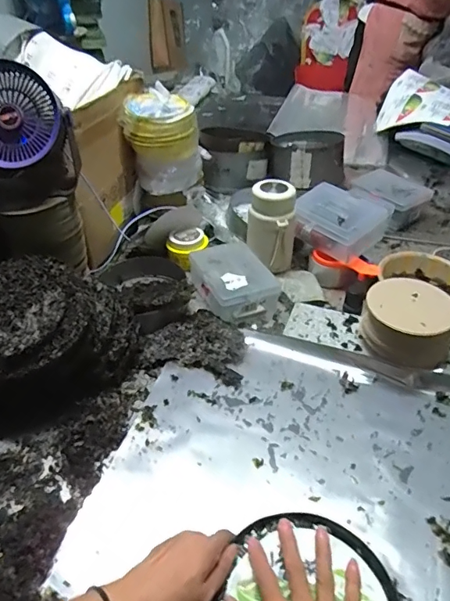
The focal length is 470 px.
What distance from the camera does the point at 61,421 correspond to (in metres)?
0.74

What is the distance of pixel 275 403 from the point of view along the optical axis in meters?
0.77

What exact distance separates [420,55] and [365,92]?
27.0 centimetres

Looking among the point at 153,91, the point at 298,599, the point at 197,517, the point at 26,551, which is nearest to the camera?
the point at 298,599

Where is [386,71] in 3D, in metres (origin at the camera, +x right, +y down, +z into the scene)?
(0.699, -0.990, 2.024)

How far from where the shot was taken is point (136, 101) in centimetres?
102.5

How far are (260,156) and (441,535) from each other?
94.4cm

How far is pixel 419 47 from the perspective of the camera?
1995 mm

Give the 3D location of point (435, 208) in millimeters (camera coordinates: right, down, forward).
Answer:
(577, -252, 1279)

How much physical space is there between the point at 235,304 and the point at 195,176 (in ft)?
1.35

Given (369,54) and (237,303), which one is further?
(369,54)

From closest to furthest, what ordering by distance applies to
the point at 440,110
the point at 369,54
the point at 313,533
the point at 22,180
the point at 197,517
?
the point at 313,533, the point at 197,517, the point at 22,180, the point at 440,110, the point at 369,54

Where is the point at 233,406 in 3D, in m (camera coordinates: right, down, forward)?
(0.013, 0.172, 0.758)

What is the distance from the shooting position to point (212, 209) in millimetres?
1145

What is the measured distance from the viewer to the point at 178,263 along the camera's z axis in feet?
3.48

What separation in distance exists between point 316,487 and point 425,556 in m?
0.15

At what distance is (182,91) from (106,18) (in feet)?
1.47

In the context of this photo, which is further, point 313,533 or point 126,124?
point 126,124

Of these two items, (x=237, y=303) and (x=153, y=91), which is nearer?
(x=237, y=303)

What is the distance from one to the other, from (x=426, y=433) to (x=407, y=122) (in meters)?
1.28

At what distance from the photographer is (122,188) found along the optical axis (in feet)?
3.61

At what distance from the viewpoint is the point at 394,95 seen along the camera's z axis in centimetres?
174.8

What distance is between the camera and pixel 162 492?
651 millimetres
